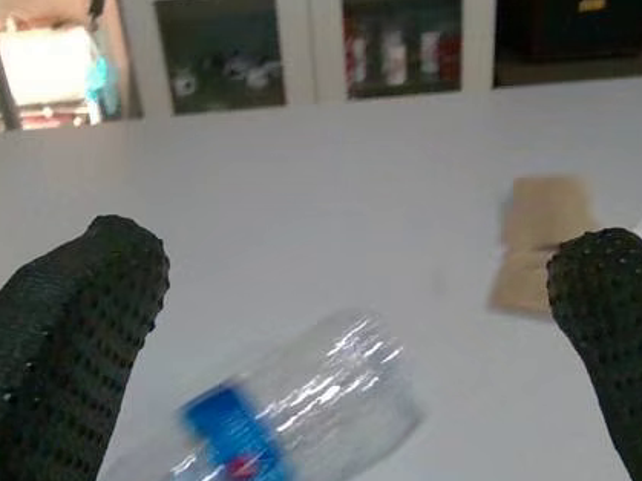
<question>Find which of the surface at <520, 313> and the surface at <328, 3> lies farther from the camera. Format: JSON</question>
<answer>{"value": "surface at <328, 3>"}</answer>
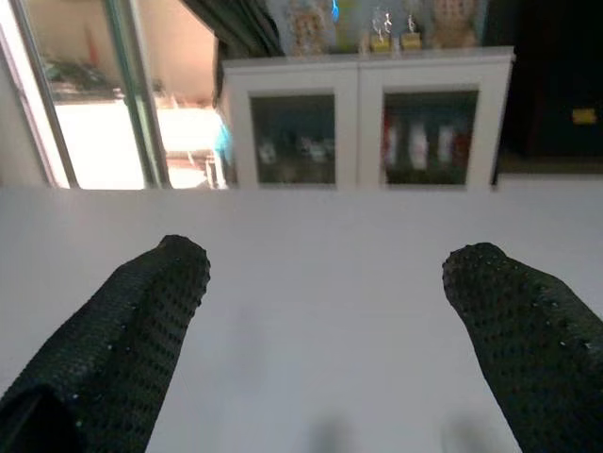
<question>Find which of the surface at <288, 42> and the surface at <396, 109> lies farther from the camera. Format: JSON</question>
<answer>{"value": "surface at <288, 42>"}</answer>
